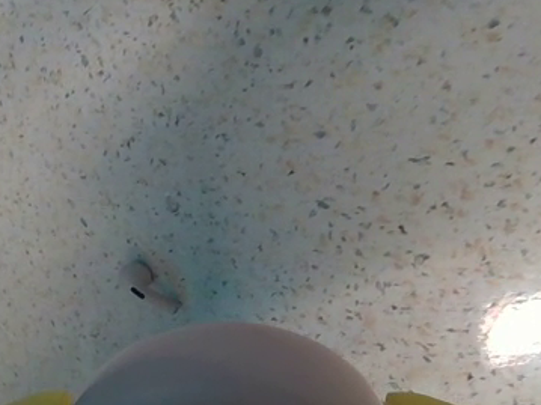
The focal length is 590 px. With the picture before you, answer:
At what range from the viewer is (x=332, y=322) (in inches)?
9.28

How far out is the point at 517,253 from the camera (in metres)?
0.19

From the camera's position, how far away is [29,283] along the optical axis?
0.34 meters

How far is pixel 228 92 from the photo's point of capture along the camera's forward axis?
215 millimetres

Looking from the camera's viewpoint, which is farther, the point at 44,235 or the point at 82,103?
the point at 44,235

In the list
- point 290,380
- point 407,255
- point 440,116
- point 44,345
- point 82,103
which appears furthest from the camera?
point 44,345

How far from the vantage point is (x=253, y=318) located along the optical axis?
25.7cm

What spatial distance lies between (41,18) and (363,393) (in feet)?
0.74

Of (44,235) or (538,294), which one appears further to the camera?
(44,235)

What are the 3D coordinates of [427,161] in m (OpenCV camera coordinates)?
(0.048, -0.013, 0.188)

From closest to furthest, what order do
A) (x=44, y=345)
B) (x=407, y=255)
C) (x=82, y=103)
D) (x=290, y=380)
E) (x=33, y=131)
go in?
(x=290, y=380), (x=407, y=255), (x=82, y=103), (x=33, y=131), (x=44, y=345)

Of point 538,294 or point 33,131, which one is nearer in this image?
point 538,294

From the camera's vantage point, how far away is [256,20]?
7.73 inches

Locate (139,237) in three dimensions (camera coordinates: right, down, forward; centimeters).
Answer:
(-6.2, 1.6, 27.4)

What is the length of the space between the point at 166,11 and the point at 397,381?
0.17m

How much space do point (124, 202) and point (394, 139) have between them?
13.4cm

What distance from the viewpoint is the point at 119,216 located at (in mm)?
275

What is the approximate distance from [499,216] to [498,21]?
0.06 m

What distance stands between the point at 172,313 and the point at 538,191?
173 mm

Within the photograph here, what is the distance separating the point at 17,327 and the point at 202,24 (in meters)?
0.27

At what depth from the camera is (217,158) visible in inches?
9.06

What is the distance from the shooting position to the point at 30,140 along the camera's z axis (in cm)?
28.6

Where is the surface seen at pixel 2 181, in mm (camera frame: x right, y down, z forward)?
(-148, -12, 313)
